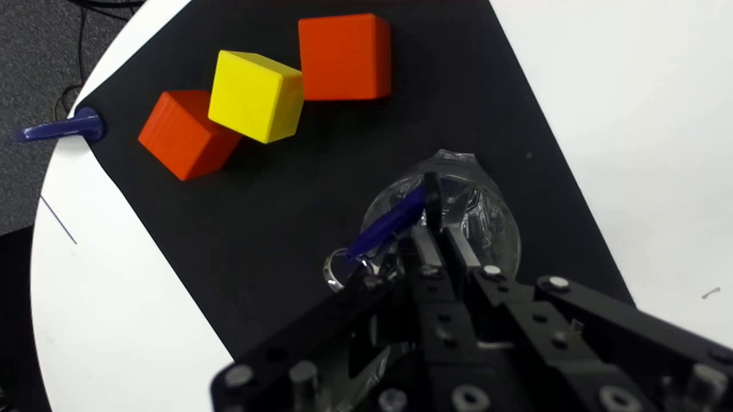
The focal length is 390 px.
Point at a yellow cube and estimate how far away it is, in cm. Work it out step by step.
Pixel: (255, 106)
Opposite edges: (213, 85), (301, 109)
Size in pixels = √((301 − 213)² + (109 − 85)²) = 91 px
Actual size ≈ 6.5 cm
Depth = focal length × actual size / size in pixels = 390 × 6.5 / 91 = 27.9 cm
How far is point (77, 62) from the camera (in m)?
1.238
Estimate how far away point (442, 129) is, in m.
0.291
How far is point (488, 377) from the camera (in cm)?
7.5
